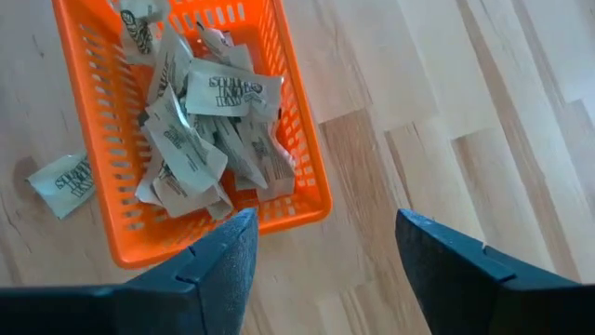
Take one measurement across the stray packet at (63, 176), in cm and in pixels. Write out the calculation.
Physical size ~ 3.3 cm
Opposite edges: (52, 162), (83, 202)
Size in pixels = sqrt((83 - 52)**2 + (202 - 162)**2) = 51 px
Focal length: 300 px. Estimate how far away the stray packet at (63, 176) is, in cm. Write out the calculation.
Distance from the camera = focal length * physical size / size in pixels = 300 * 3.3 / 51 = 19.4 cm
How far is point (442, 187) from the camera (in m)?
0.22
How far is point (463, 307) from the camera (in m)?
0.07
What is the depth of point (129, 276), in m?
0.20
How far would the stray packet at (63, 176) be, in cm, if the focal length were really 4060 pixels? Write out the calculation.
Distance from the camera = focal length * physical size / size in pixels = 4060 * 3.3 / 51 = 262.7 cm
